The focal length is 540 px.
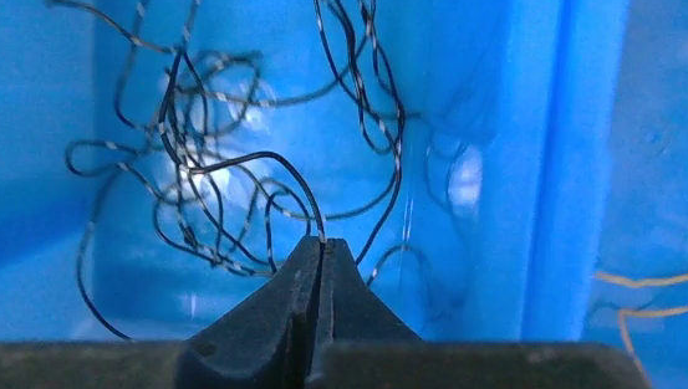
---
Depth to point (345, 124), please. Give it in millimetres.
209 millimetres

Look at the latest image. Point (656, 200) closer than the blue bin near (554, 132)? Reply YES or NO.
NO

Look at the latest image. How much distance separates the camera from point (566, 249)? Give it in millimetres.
106 millimetres

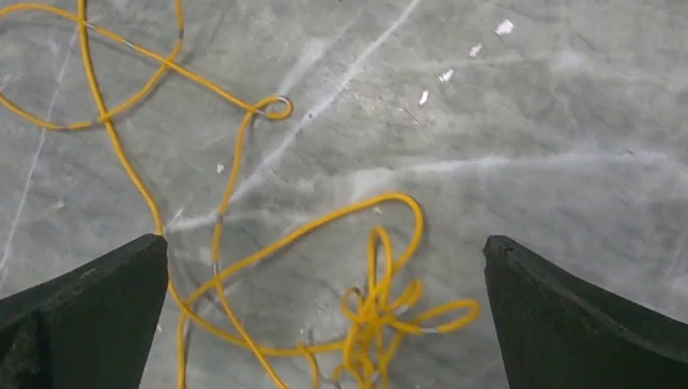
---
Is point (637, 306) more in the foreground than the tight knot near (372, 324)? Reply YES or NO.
YES

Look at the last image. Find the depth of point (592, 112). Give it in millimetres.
146 millimetres

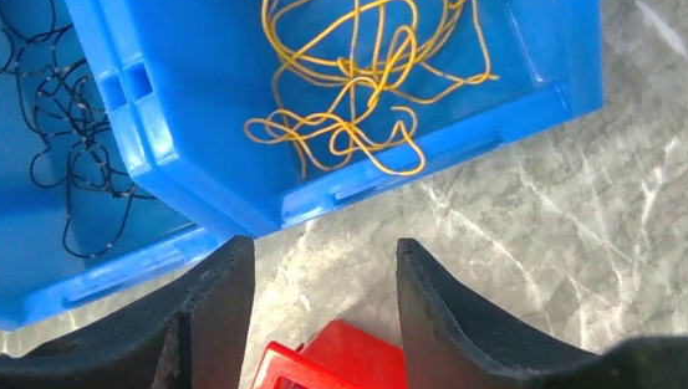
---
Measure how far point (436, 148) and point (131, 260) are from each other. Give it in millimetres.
153 millimetres

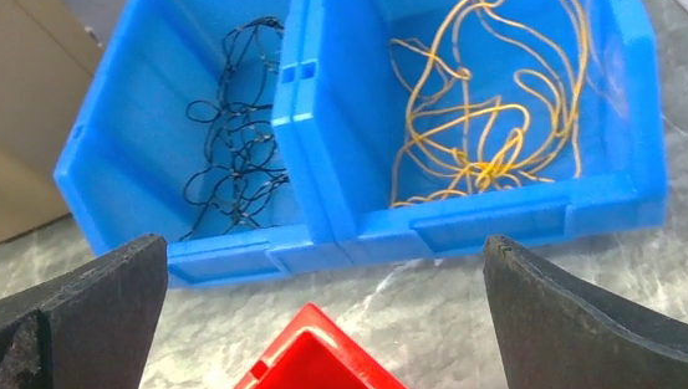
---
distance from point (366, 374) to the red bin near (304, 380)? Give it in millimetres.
42 millimetres

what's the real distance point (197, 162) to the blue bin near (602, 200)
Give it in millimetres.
288 millimetres

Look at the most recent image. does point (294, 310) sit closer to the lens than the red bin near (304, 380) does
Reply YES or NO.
NO

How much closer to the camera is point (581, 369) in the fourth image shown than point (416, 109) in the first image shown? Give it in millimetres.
118 millimetres

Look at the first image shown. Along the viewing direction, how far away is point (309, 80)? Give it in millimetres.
206 millimetres

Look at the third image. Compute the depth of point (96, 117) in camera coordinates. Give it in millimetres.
315 millimetres

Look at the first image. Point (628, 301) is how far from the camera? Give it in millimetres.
218 millimetres

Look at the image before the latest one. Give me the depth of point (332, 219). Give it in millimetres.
291 millimetres

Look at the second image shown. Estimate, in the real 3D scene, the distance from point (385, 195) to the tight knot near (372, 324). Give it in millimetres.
39 millimetres

